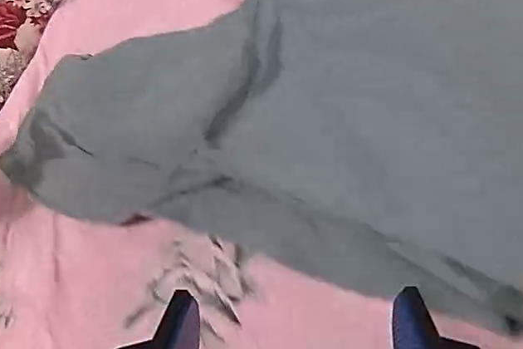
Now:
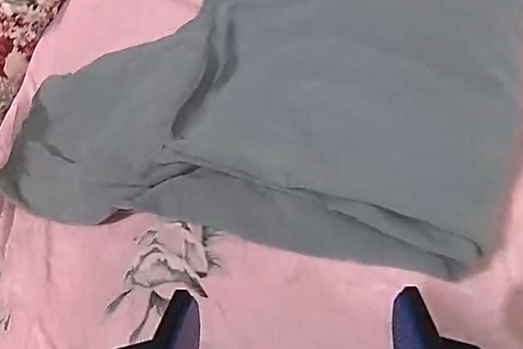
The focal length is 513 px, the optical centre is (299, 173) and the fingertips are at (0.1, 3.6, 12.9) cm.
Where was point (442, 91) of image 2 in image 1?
[510, 132]
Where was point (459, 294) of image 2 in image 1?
out of view
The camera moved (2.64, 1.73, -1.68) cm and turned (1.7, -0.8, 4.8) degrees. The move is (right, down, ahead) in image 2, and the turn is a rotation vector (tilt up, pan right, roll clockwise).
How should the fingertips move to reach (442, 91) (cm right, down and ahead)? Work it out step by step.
Same point in image 1: (510, 132)
Lens distortion: too large to triangulate
Depth by eye ≈ 21.9 cm
Right of the camera ≈ 6.3 cm
Down from the camera ≈ -3.7 cm
From the fingertips = (right, down, depth) - fingertips = (6.3, -3.7, 21.9) - (0.1, 3.6, 12.9) = (6.2, -7.3, 9.0) cm
Between the fingers? no
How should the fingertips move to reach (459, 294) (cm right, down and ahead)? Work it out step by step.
Same point in image 1: out of view, so can't triangulate
Depth by eye ≈ 17.2 cm
Right of the camera ≈ 5.7 cm
Down from the camera ≈ 4.3 cm
From the fingertips = (right, down, depth) - fingertips = (5.7, 4.3, 17.2) - (0.1, 3.6, 12.9) = (5.6, 0.7, 4.3) cm
Between the fingers? no
